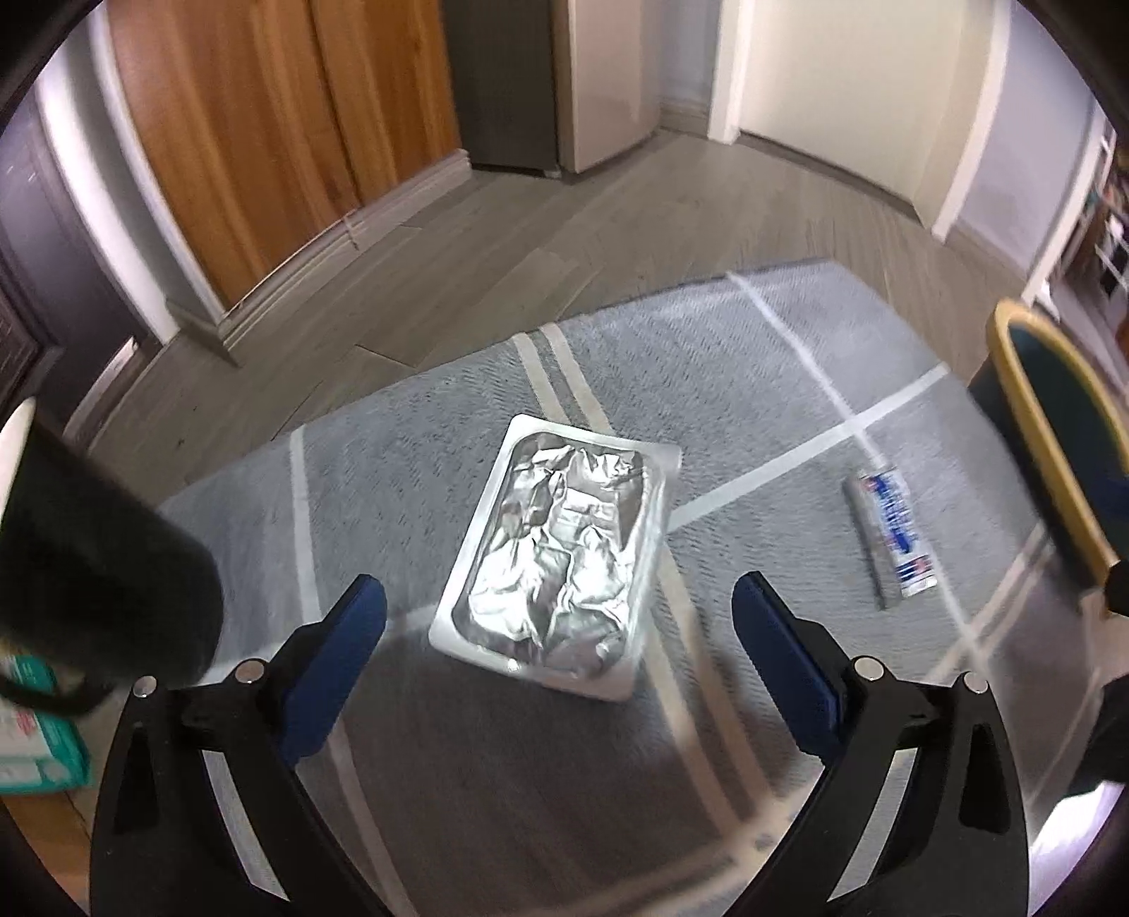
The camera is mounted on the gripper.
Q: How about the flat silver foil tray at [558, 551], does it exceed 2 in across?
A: yes
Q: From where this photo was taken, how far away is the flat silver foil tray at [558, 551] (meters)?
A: 0.141 m
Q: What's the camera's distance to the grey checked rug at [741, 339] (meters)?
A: 0.196 m
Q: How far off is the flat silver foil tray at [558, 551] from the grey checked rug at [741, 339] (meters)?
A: 0.139 m
